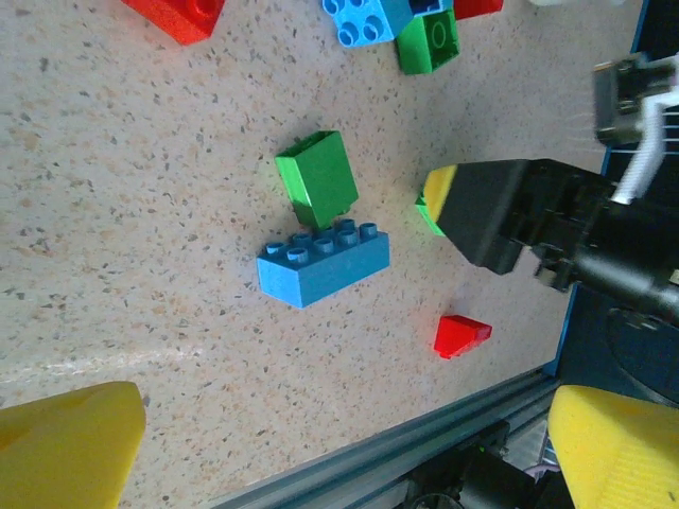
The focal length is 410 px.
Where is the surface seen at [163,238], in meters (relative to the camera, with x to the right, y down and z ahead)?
(-0.072, -0.006, 0.168)

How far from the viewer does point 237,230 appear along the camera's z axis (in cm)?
19.1

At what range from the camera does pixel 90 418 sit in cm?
7.6

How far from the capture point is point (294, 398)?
0.788 ft

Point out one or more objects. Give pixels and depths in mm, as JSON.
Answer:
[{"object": "blue brick", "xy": [324, 266], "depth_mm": 191}, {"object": "red brick", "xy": [462, 335], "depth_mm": 328}, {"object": "tipped green brick", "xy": [319, 178], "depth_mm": 200}]

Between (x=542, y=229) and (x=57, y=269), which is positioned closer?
(x=57, y=269)

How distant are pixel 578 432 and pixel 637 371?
2.124ft

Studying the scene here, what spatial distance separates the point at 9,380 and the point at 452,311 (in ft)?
0.986

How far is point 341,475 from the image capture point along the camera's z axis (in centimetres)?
28.9

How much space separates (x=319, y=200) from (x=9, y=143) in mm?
120

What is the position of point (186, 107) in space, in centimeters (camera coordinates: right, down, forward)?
(-6.1, -5.8, 16.3)

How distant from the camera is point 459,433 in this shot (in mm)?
425

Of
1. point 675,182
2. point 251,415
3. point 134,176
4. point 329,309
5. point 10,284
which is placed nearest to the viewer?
point 10,284

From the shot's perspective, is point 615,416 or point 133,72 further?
point 133,72

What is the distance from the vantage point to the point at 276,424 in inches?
9.22

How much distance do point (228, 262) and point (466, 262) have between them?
0.748 ft

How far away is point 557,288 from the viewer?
217mm

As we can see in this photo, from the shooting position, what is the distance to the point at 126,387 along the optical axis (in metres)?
0.088
